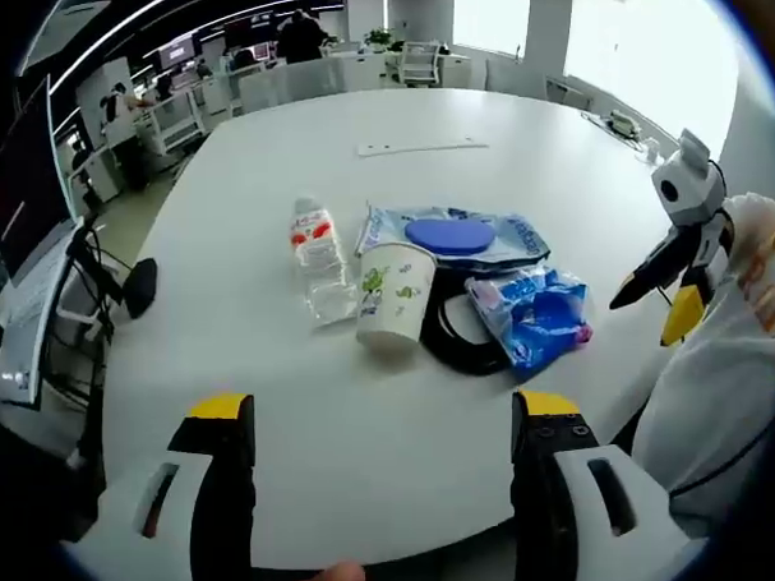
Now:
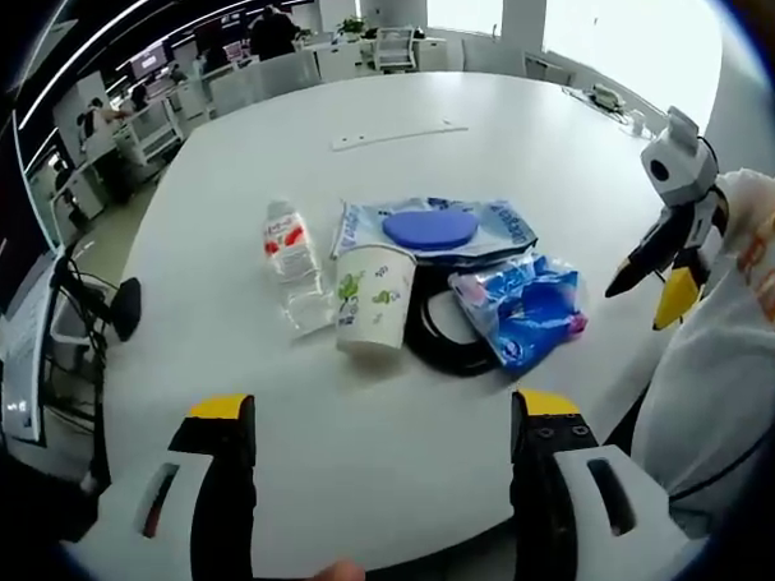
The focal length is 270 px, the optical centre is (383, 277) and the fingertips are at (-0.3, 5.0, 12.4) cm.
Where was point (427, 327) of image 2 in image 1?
[443, 326]
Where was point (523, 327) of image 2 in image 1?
[533, 332]
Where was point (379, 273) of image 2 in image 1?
[403, 270]
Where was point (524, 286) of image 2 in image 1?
[535, 293]
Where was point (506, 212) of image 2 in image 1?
[521, 225]
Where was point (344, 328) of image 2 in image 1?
[366, 318]
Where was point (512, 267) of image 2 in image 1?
[525, 277]
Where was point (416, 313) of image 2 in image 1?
[434, 313]
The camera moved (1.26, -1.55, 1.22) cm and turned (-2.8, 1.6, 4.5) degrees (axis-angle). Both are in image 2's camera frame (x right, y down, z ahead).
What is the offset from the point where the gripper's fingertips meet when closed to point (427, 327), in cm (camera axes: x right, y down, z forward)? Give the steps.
Match in image 1: (443, 326)
Lens distortion: small
Corrected for the turn = (443, 326) rotated by (2.8, -1.6, -4.5) degrees = (438, 308)
Shift in y = 308 − 327 = -19 px
Pixels from centre = 308 − 277 = 31 px
Depth = (focal length × move down − pixels from centre × move ahead) / shift = (270 × (-1.55) − 31 × 1.22) / (-19) = (-418.5 − 37.82) / (-19) = -456.32 / (-19) = 24.0 cm
Right of the camera = (x − centre x) × depth / focal length = (427 − 383) × 24.0 / 270 = 3.9 cm
Down from the camera = (y − centre y) × depth / focal length = (327 − 277) × 24.0 / 270 = 4.4 cm
Offset = (right, down, depth) − fingertips = (3.9, 4.4, 24.0) − (-0.3, 5.0, 12.4) = (4.2, -0.6, 11.6) cm
Between the fingers? no
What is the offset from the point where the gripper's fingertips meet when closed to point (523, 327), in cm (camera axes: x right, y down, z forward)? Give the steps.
Match in image 1: (533, 332)
Lens distortion: noticeable, but triangulation still works here
Corrected for the turn = (533, 332) rotated by (2.8, -1.6, -4.5) degrees = (525, 306)
Shift in y = 306 − 327 = -21 px
Pixels from centre = 306 − 277 = 29 px
Depth = (focal length × move down − pixels from centre × move ahead) / shift = (270 × (-1.55) − 29 × 1.22) / (-21) = (-418.5 − 35.38) / (-21) = -453.88 / (-21) = 21.6 cm
Right of the camera ≈ 12.6 cm
Down from the camera ≈ 4.4 cm
Offset = (right, down, depth) − fingertips = (12.6, 4.4, 21.6) − (-0.3, 5.0, 12.4) = (12.9, -0.6, 9.2) cm
Between the fingers? no
